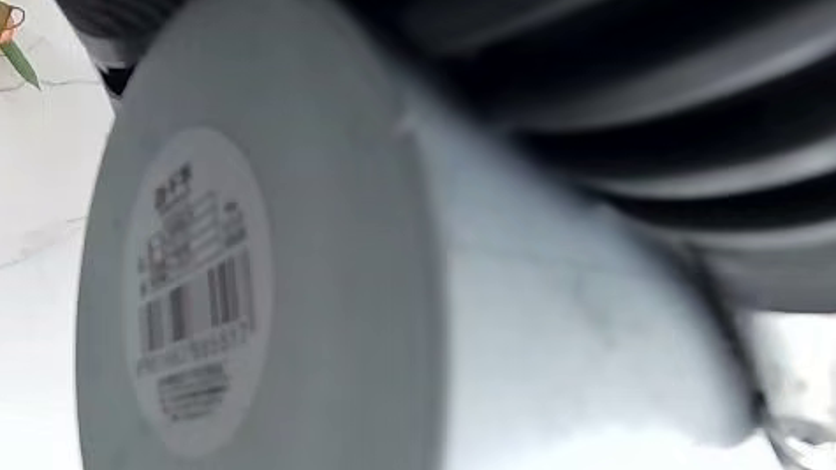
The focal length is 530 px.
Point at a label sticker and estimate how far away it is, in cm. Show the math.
Pixel: (199, 249)
Edge pixels: (198, 129), (198, 455)
Span in pixels = 455 − 129 = 326 px
Real span ≈ 4.5 cm
Distance = focal length × real span ÷ span in pixels = 530 × 4.5 ÷ 326 = 7.3 cm
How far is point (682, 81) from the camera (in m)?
0.05
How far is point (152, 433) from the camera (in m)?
0.08
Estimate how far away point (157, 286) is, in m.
0.08
